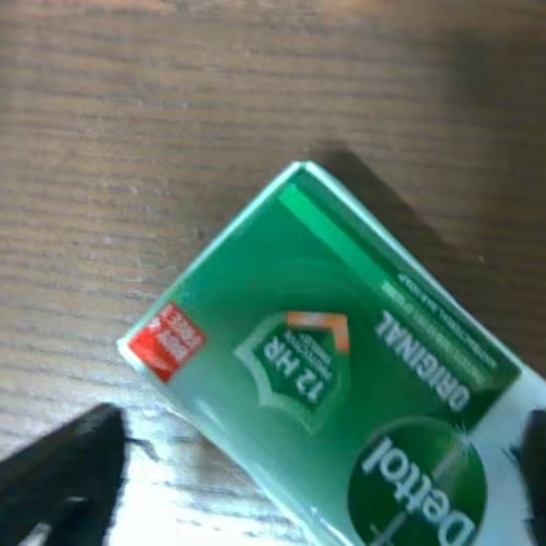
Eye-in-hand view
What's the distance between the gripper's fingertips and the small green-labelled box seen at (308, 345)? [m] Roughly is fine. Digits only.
0.02
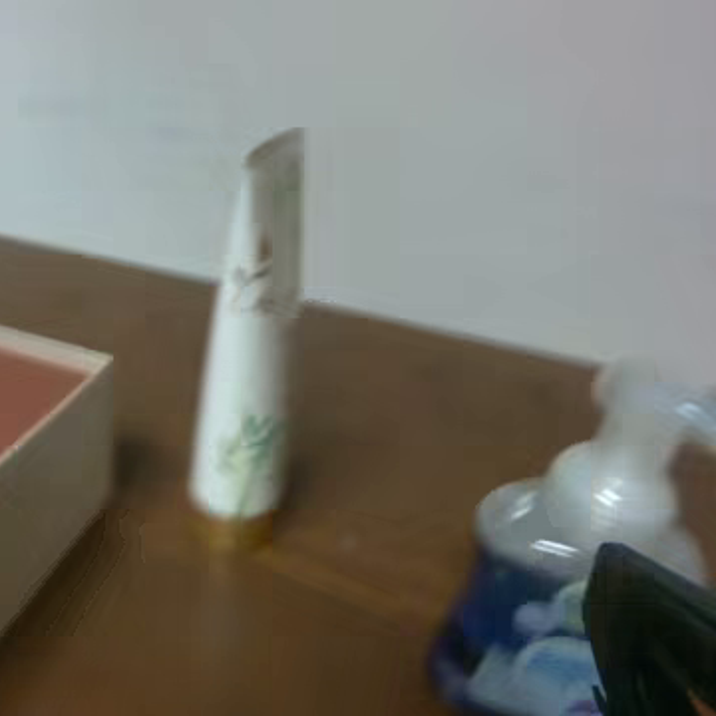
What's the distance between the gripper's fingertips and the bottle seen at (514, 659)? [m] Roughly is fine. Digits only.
0.20
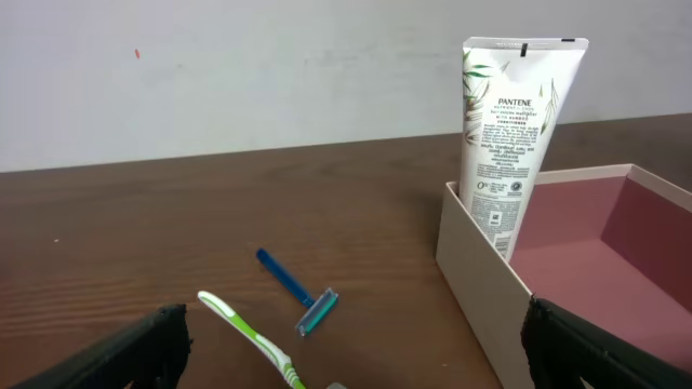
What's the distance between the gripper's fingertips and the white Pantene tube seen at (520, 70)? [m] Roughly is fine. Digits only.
0.21
